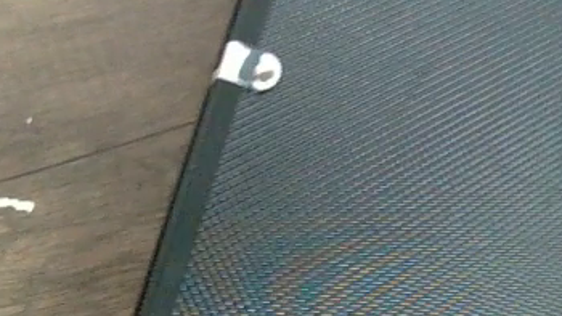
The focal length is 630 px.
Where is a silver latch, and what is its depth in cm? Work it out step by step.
Pixel: (252, 68)
Opposite edges: (220, 58), (279, 78)
Apparent size = √((279 - 220)² + (78 - 58)²) = 62 px
Real size ≈ 1.7 cm
Depth = focal length × real size / apparent size = 630 × 1.7 / 62 = 17.3 cm
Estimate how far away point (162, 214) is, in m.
0.220
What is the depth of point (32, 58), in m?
0.216
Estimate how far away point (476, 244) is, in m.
0.184
